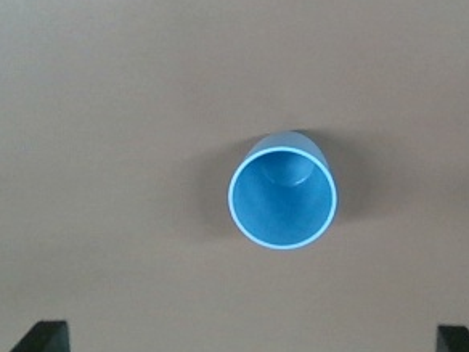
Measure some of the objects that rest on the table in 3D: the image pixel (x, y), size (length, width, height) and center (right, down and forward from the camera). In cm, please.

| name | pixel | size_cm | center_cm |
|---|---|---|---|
| blue cup | [283, 195] | [7.7, 7.6, 9.7] | [3.9, 0.2, 50.7] |

